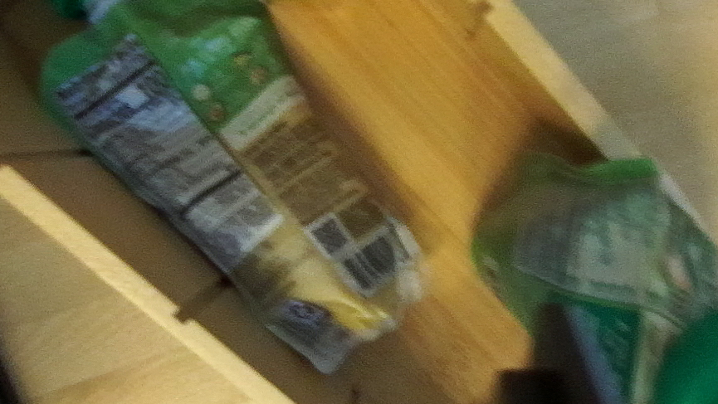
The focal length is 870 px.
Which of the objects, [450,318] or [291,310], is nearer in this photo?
[291,310]

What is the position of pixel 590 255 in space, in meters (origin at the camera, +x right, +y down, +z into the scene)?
(0.048, 0.011, 0.180)

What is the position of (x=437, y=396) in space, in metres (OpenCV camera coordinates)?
(0.029, 0.072, 0.315)

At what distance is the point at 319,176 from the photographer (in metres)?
0.287

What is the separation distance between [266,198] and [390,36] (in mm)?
72

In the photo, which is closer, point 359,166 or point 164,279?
point 164,279

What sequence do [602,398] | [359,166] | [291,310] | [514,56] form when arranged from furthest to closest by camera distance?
[359,166]
[291,310]
[514,56]
[602,398]

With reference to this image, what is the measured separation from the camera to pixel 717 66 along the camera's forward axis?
30.8 centimetres

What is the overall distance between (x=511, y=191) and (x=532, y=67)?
0.060 m

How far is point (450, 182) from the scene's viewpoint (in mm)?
307

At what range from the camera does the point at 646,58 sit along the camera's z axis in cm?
30.9

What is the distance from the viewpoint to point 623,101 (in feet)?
1.019

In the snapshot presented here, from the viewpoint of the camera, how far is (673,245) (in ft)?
0.586

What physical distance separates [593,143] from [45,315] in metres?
0.213

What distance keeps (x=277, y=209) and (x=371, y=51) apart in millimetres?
67

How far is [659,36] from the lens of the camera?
0.308 meters

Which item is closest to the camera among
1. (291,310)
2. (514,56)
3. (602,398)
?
(602,398)

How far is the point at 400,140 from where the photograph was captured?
0.307m

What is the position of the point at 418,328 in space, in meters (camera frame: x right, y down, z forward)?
(0.022, 0.046, 0.313)

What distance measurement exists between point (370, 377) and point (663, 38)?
15.8 cm

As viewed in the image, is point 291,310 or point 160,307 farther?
point 291,310

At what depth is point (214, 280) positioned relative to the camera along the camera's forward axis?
28.2 centimetres

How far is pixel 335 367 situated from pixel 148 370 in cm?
8.5
